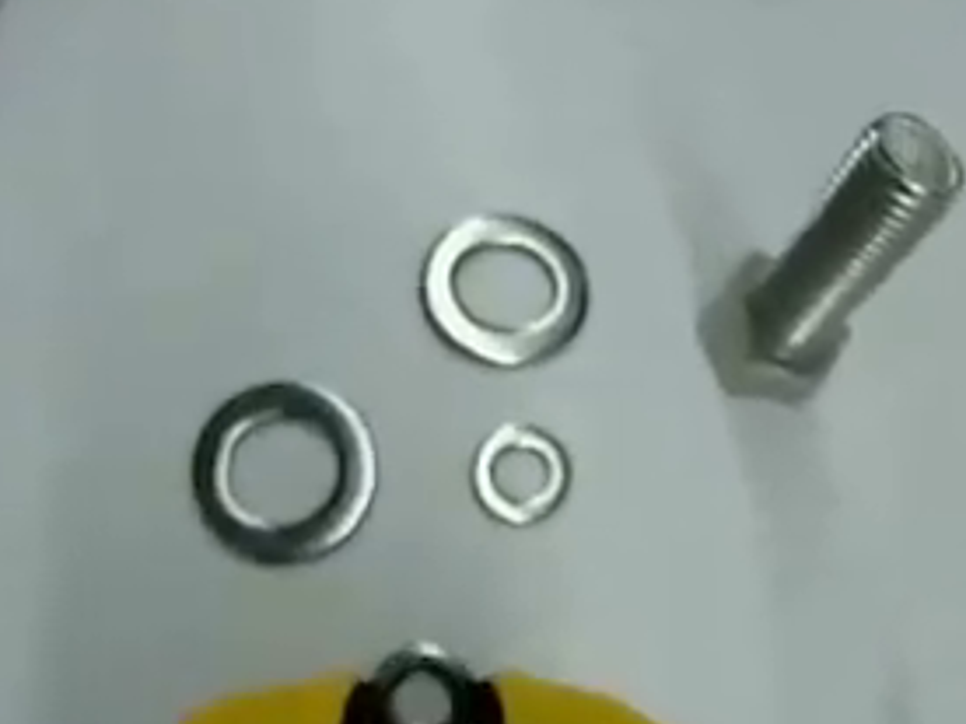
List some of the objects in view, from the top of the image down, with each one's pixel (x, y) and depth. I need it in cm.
1. silver metal bolt: [782, 323]; 13.0 cm
2. silver metal washer: [523, 348]; 15.0 cm
3. silver metal washer: [334, 417]; 14.4 cm

